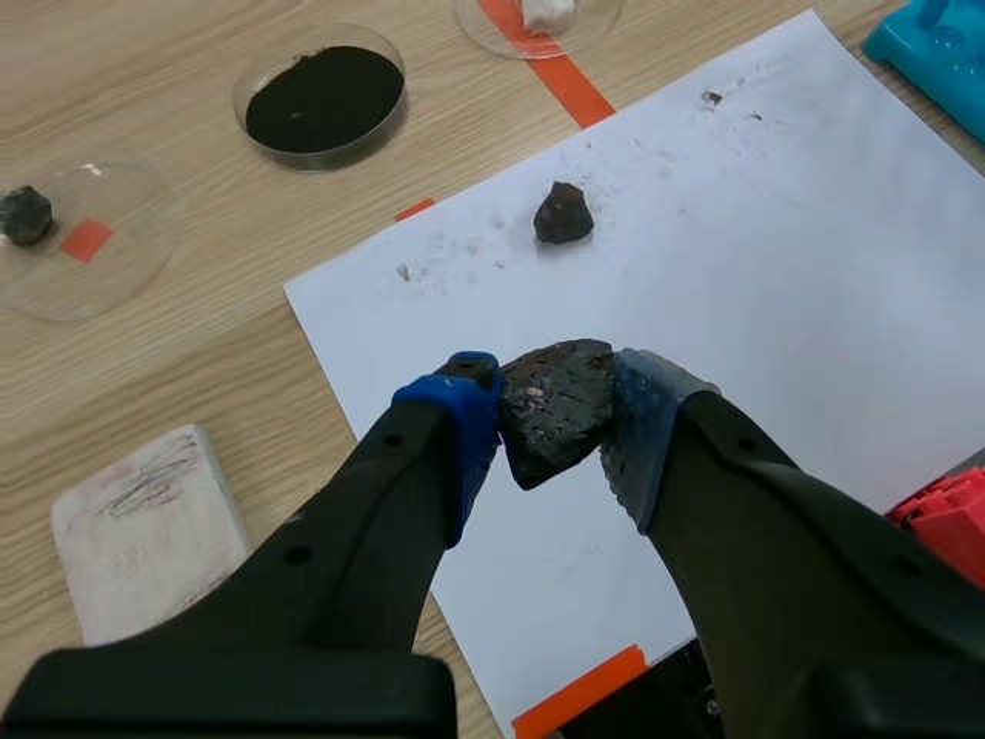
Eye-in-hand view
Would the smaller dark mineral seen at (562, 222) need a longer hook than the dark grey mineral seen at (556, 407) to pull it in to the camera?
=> yes
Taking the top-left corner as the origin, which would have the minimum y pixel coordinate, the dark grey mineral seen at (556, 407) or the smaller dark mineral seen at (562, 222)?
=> the smaller dark mineral
